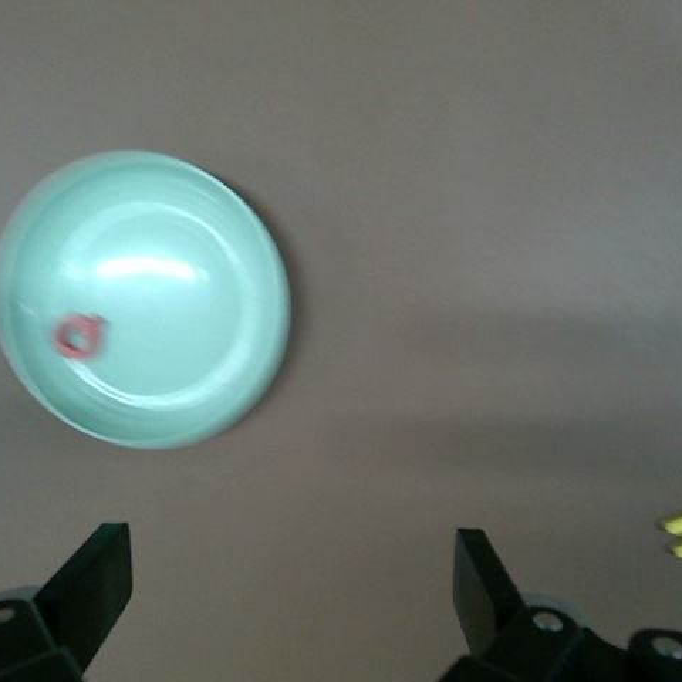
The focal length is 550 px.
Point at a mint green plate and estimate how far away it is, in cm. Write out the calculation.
Position in the image: (142, 290)
Edges: (141, 152), (141, 446)
Span in pixels = 446 - 152 = 294 px
True span ≈ 20.0 cm
Depth = focal length · true span / span in pixels = 550 · 20.0 / 294 = 37.4 cm
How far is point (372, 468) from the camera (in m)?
0.411
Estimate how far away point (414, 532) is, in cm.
41.6
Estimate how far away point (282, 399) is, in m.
0.406
